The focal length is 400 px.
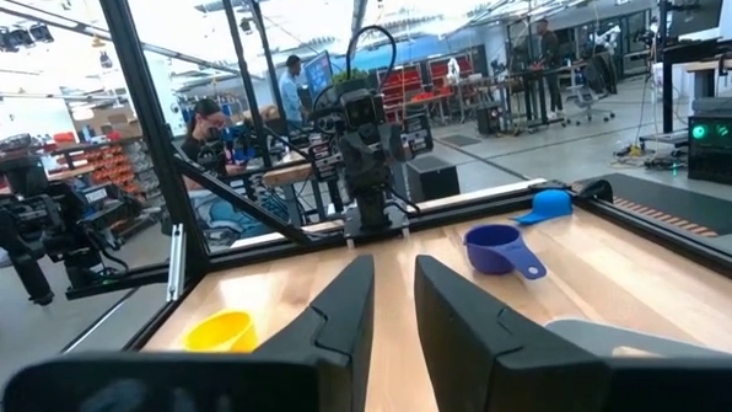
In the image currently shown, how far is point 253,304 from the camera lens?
606mm

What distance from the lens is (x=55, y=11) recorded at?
4015 millimetres

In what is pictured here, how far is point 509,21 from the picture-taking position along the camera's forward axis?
5.342 meters

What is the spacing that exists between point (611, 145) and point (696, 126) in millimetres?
1173

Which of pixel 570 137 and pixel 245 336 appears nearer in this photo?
pixel 245 336

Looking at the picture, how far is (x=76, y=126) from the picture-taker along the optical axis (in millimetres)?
4216

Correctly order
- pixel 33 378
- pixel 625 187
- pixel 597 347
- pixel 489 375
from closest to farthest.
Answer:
1. pixel 33 378
2. pixel 489 375
3. pixel 597 347
4. pixel 625 187

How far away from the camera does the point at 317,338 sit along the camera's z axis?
0.206 feet

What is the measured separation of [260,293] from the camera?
640 mm

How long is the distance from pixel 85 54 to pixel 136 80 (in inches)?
184.67

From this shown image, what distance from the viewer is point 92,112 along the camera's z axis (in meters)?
4.285

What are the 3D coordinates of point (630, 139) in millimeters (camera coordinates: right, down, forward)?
(2889, -725, 4404)

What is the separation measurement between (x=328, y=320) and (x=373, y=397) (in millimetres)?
334

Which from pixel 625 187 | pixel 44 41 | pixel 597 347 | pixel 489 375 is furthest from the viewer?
pixel 44 41

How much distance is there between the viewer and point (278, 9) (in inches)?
168.28

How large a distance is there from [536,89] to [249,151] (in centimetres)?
478.7

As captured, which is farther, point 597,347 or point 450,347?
point 597,347

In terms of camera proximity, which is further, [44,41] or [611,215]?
[44,41]

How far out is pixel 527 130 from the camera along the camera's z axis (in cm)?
588.0

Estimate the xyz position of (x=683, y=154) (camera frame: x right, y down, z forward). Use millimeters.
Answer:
(2831, -460, 3603)

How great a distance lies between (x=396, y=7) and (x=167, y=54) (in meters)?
2.717

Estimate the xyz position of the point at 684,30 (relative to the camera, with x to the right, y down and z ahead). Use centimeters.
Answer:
(270.4, -149.1, 344.1)

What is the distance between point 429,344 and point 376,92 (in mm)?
559
